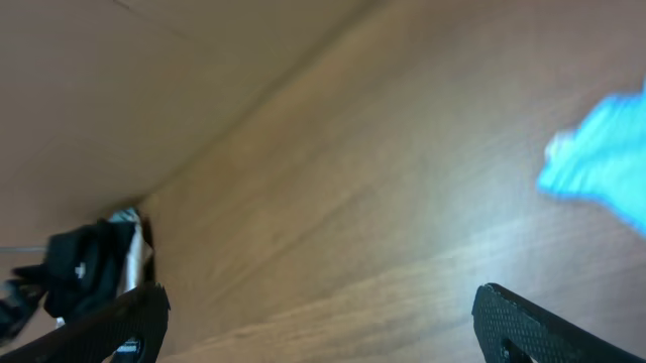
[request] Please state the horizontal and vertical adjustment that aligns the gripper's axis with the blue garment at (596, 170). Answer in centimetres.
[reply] 24.6 to the right, then 4.2 down
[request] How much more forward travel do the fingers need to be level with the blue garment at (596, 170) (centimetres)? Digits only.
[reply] 19.7
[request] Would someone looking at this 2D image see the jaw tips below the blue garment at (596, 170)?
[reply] yes
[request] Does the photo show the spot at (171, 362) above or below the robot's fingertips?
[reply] below
